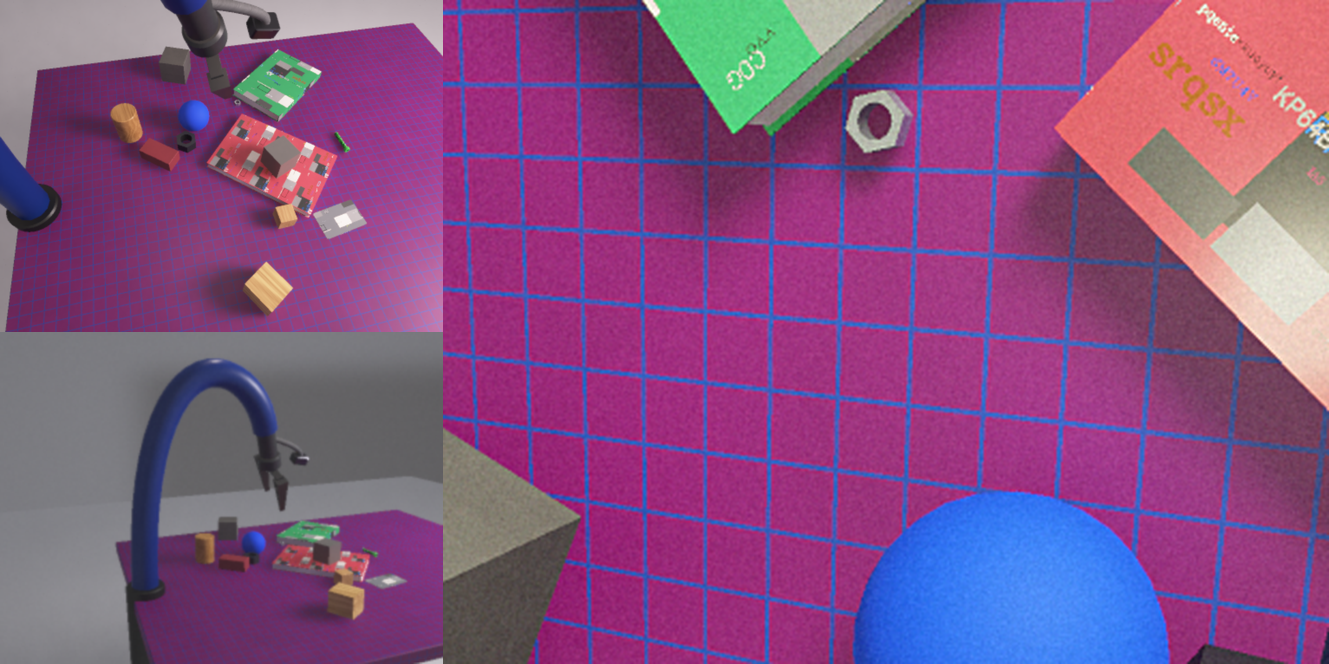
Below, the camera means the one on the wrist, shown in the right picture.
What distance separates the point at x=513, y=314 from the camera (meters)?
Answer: around 0.32 m
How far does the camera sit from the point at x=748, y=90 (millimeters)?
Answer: around 262 mm
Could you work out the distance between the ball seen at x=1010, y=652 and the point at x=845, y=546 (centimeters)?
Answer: around 9 cm
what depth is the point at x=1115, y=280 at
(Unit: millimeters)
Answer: around 258 mm
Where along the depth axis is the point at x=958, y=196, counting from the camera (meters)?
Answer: around 0.27 m
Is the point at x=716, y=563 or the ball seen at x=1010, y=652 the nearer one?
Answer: the ball seen at x=1010, y=652
